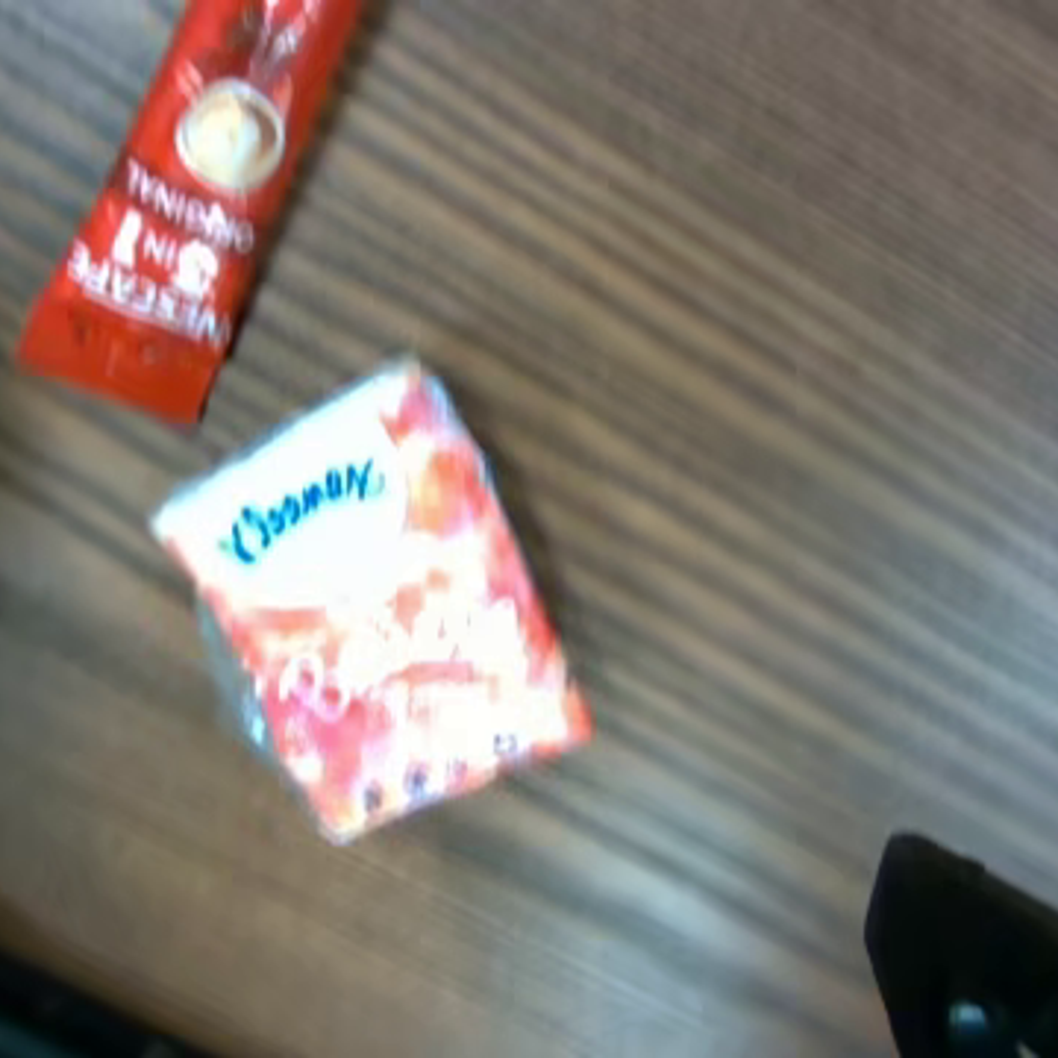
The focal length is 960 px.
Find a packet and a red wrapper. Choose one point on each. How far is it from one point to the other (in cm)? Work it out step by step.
Packet: pixel (339, 539), depth ≈ 15.9 cm
Red wrapper: pixel (130, 336), depth ≈ 17.2 cm
Gap across the image ≈ 5.3 cm
Depth gap = 17.2 - 15.9 = 1.3 cm
Straight-line distance = sqrt(gap across the image^2 + depth gap^2) = sqrt(5.3^2 + 1.3^2) = 5.5 cm
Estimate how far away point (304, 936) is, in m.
0.225
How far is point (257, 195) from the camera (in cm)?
16.2
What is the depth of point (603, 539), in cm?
18.7
